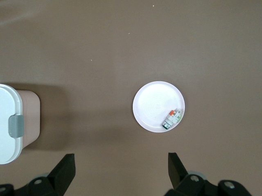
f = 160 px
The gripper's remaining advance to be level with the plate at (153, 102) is 16.4 inches.
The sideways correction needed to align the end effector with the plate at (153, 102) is 3.7 inches right.
